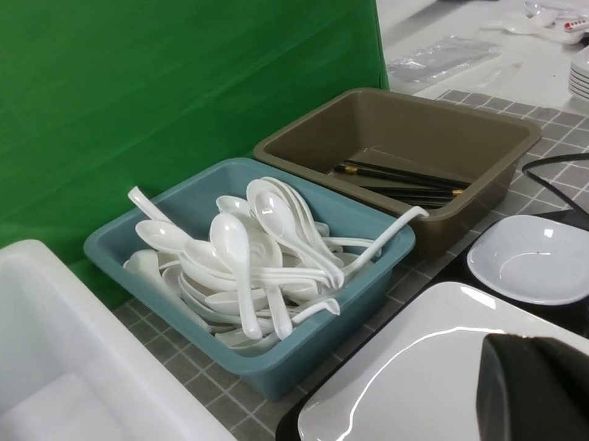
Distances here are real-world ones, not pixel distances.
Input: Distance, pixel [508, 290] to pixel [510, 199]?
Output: 0.186 m.
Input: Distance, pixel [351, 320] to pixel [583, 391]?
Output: 0.442 m.
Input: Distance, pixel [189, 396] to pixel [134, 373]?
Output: 0.049 m.
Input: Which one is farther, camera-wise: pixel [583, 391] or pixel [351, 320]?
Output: Pixel [351, 320].
